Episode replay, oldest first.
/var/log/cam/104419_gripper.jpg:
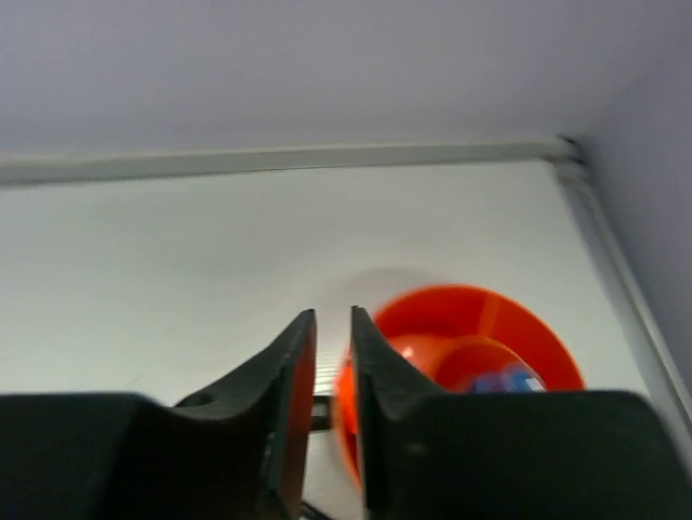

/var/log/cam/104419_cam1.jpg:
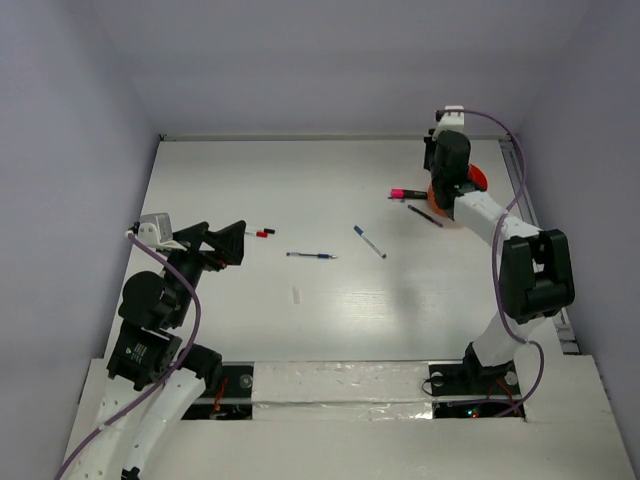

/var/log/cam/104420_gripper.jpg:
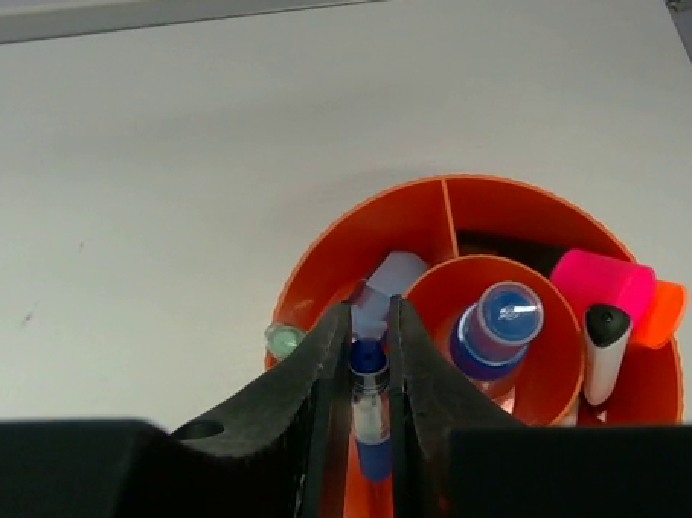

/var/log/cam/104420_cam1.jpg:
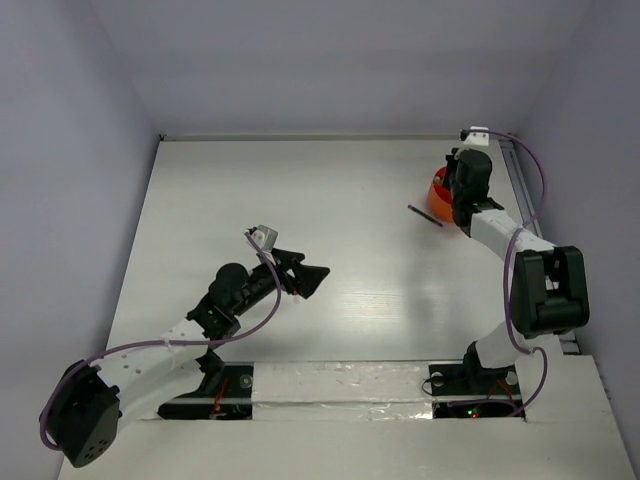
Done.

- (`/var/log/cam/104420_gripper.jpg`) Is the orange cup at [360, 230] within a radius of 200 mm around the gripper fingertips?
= yes
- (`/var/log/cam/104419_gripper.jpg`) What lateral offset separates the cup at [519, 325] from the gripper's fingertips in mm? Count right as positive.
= 115
